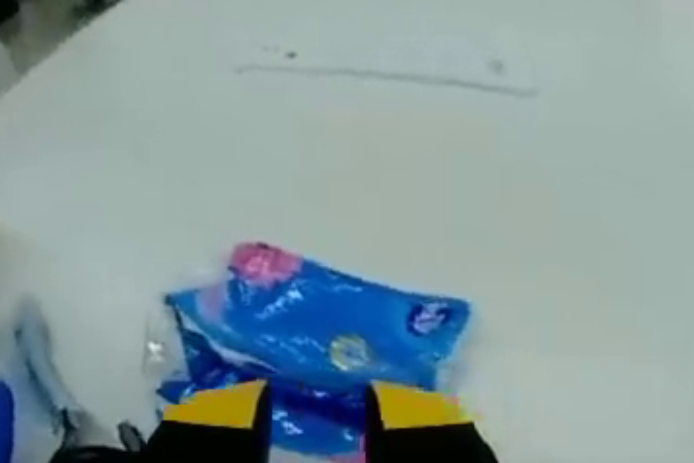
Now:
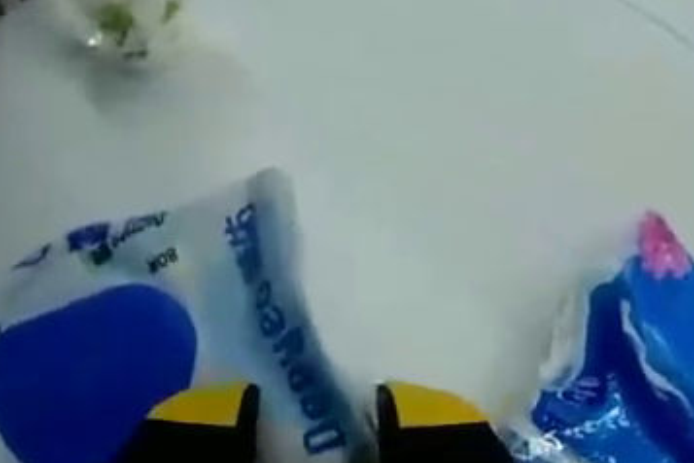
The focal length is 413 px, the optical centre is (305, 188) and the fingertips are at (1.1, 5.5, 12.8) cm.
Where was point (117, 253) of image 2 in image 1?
out of view
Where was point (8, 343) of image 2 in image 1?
out of view
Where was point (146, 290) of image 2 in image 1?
out of view
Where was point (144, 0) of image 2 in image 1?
out of view
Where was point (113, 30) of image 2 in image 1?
out of view
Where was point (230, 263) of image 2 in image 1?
[18, 354]
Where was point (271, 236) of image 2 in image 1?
[28, 335]
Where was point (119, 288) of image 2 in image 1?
out of view
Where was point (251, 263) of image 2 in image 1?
[24, 352]
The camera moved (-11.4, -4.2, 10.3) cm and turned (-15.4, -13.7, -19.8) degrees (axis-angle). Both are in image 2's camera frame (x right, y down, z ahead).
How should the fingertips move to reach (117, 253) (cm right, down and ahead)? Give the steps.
In image 1: out of view, so can't triangulate
Estimated depth ≈ 15.8 cm
Right of the camera ≈ -7.8 cm
Down from the camera ≈ 2.7 cm
Offset = (right, down, depth) − fingertips = (-7.8, 2.7, 15.8) − (1.1, 5.5, 12.8) = (-8.9, -2.8, 3.0) cm
Between the fingers? no
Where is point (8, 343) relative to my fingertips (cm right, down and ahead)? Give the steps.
In image 1: out of view, so can't triangulate
Estimated depth ≈ 14.0 cm
Right of the camera ≈ -13.3 cm
Down from the camera ≈ 6.9 cm
Offset = (right, down, depth) − fingertips = (-13.3, 6.9, 14.0) − (1.1, 5.5, 12.8) = (-14.4, 1.4, 1.2) cm
Between the fingers? no
